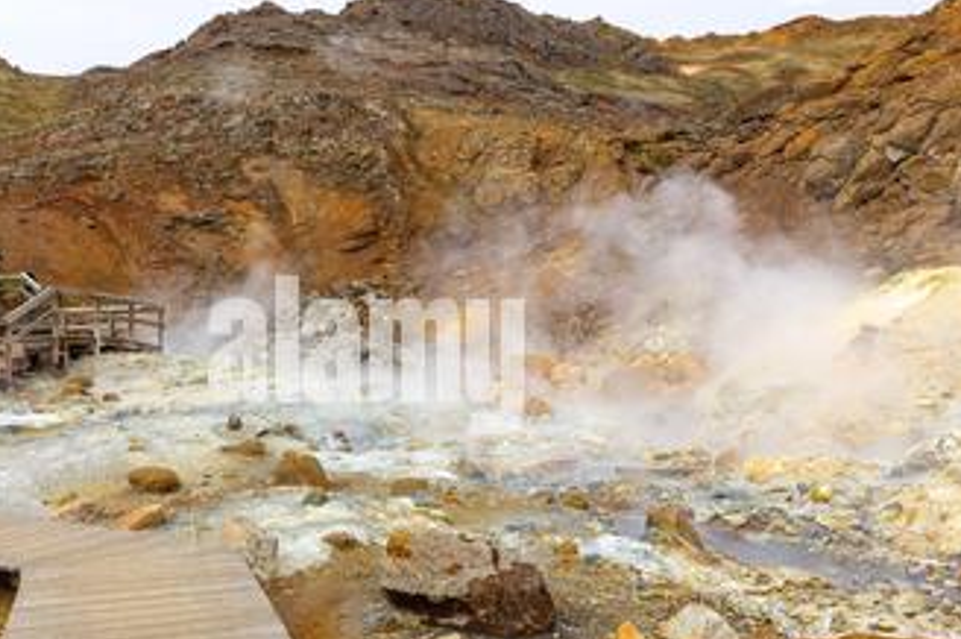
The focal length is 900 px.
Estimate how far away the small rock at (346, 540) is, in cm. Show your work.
Edges: (322, 541), (365, 544)
True size ~ 36.3 cm
Apparent size = sqrt((365 - 322)**2 + (544 - 541)**2) = 43 px
Distance = focal length * true size / apparent size = 900 * 36.3 / 43 = 759.8 cm
